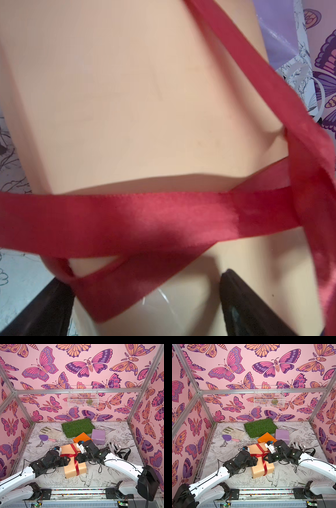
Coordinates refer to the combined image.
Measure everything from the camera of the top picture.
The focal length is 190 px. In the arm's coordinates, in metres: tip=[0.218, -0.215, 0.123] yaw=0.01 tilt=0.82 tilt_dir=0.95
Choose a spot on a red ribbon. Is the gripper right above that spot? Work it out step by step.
Red ribbon: pixel (120, 216)
Going straight down, the gripper lands at: (148, 279)
Offset right in the picture ≈ -0.026 m
Offset up in the picture ≈ 0.030 m
Picture right, in the arm's axes = (cos(yaw), sin(yaw)) = (cos(0.01), sin(0.01)) = (1.000, 0.010)
Picture up, in the arm's axes = (-sin(yaw), cos(yaw)) = (-0.010, 1.000)
Move = offset right * picture right + offset up * picture up = -0.026 * (1.000, 0.010) + 0.030 * (-0.010, 1.000) = (-0.026, 0.030) m
Goal = tip + move = (0.218, -0.215) + (-0.026, 0.030) = (0.192, -0.185) m
Length of the move = sqrt((-0.026)^2 + 0.030^2) = 0.040 m
Lined up (within 0.02 m)? 0.040 >= 0.02, so no
